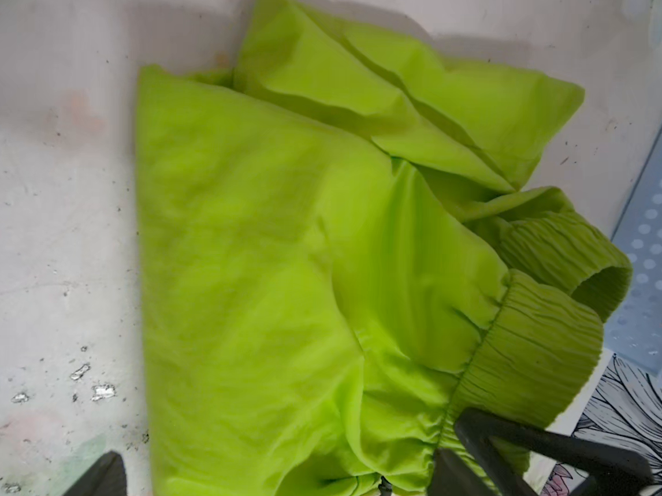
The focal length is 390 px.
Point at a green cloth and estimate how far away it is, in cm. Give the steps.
Position in the image: (369, 290)
Endpoints: (368, 25), (399, 490)
Apparent span = sqrt((399 - 368)**2 + (490 - 25)**2) = 466 px
Real span ~ 23.8 cm
Distance from the camera = focal length * real span / apparent span = 390 * 23.8 / 466 = 19.9 cm
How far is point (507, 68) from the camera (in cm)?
21.7
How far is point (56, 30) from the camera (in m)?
0.135
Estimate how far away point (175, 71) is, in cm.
15.7
